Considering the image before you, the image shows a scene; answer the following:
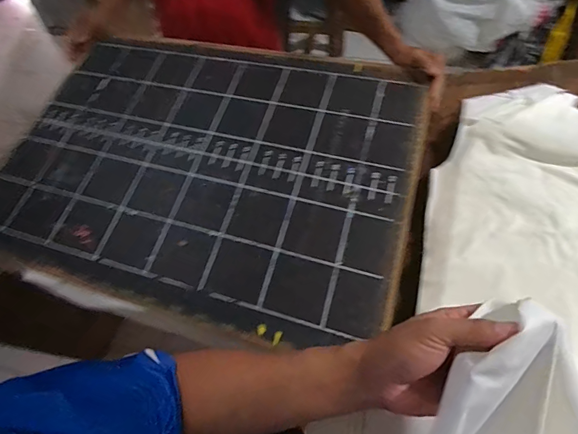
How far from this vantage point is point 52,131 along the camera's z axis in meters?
0.76

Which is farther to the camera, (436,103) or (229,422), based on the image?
(436,103)

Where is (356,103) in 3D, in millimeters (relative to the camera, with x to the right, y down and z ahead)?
(130, -223, 748)

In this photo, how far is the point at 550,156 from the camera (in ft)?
2.54

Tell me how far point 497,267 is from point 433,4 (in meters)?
1.64

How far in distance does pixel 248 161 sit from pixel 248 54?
0.30 meters

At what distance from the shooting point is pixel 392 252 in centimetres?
60.7

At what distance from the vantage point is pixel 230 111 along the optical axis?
76.4 centimetres

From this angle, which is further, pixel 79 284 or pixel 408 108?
pixel 408 108

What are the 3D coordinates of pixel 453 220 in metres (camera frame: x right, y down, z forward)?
(0.332, 0.008, 0.794)

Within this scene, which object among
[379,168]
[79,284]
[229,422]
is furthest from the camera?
[379,168]

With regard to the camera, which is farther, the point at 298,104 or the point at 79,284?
the point at 298,104

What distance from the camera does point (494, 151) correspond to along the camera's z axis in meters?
0.82

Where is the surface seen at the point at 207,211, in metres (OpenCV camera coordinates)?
(-0.145, -0.010, 0.660)

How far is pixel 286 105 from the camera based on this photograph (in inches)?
29.87

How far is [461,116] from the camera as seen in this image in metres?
0.89

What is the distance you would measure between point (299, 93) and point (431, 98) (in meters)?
0.26

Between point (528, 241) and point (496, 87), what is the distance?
0.44 meters

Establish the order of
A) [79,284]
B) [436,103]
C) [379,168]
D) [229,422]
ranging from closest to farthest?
[229,422], [79,284], [379,168], [436,103]

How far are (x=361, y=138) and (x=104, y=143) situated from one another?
51.2 cm

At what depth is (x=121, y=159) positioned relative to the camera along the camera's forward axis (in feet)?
2.32

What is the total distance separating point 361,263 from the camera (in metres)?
0.61

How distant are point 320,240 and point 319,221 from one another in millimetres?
33
